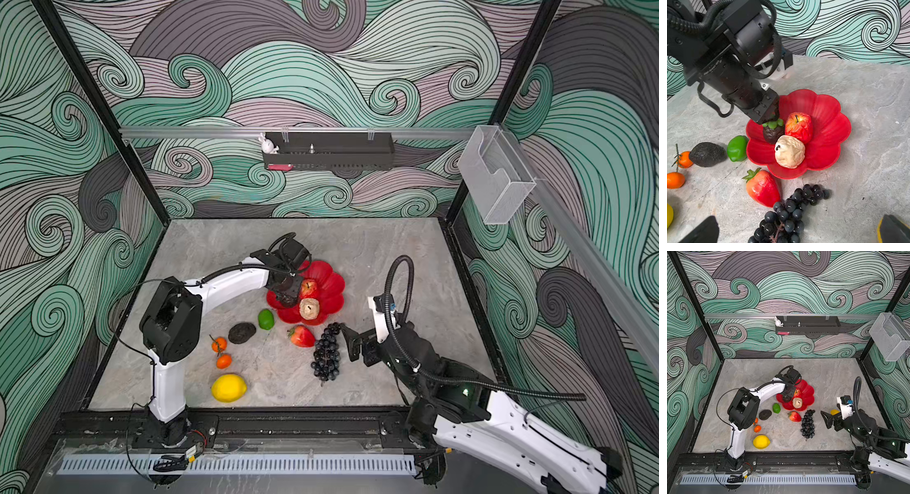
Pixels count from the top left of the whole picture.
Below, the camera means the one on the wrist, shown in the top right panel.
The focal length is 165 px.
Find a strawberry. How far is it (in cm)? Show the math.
Position in the image: (762, 187)
Endpoints: (747, 172), (776, 201)
Size in pixels = sqrt((776 - 747)^2 + (201 - 172)^2) = 41 px
Physical size: about 8.2 cm
Distance from the camera = focal length * physical size / size in pixels = 165 * 8.2 / 41 = 33.0 cm
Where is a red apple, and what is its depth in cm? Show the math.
Position in the image: (799, 127)
Endpoints: (787, 120), (812, 132)
Size in pixels = sqrt((812 - 787)^2 + (132 - 120)^2) = 28 px
Physical size: about 6.7 cm
Distance from the camera = focal length * physical size / size in pixels = 165 * 6.7 / 28 = 39.5 cm
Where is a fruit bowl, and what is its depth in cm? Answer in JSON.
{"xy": [826, 128], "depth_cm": 42.9}
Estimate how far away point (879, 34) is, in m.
0.551
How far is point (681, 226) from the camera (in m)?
0.347
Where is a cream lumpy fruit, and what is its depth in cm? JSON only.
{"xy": [790, 151], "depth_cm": 32.8}
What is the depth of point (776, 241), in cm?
27.6
